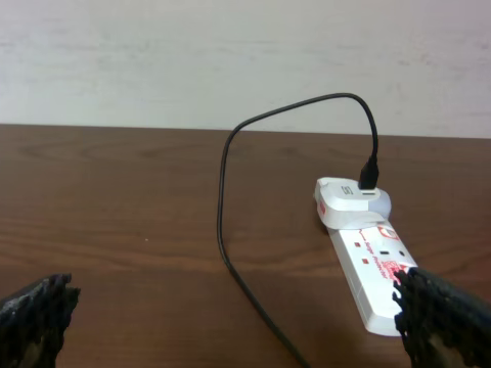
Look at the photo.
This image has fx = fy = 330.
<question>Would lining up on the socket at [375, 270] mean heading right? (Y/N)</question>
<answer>Y</answer>
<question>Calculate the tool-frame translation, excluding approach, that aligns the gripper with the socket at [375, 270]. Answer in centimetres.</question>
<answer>13.2 centimetres right; 12.3 centimetres down</answer>
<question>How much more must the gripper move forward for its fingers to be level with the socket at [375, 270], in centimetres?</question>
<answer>Approx. 16.5 centimetres</answer>
